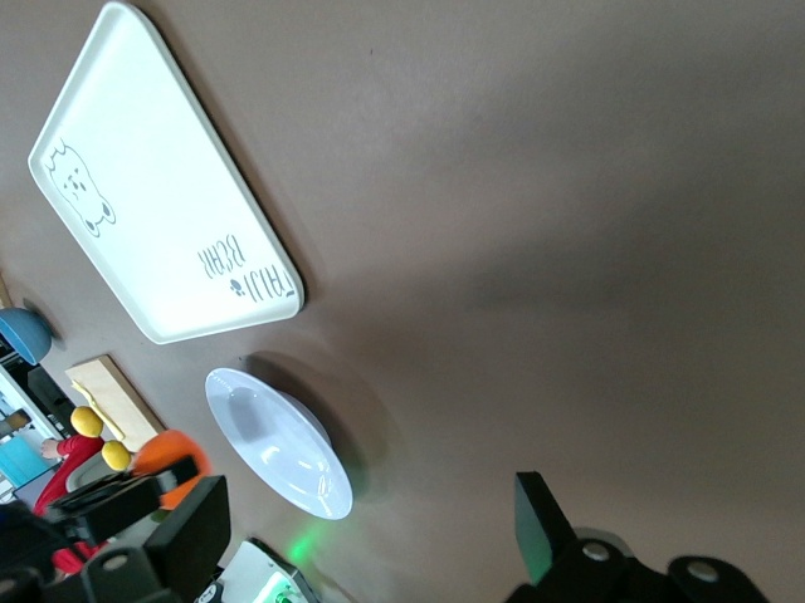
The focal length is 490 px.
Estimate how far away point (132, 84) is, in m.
0.390
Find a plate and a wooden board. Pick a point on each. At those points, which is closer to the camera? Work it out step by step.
Plate: pixel (274, 434), depth: about 59.2 cm
Wooden board: pixel (98, 376), depth: about 93.3 cm
Compare the depths: 59.2 < 93.3
Closer to the camera: plate
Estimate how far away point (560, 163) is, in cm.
23.6
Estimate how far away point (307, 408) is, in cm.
51.7
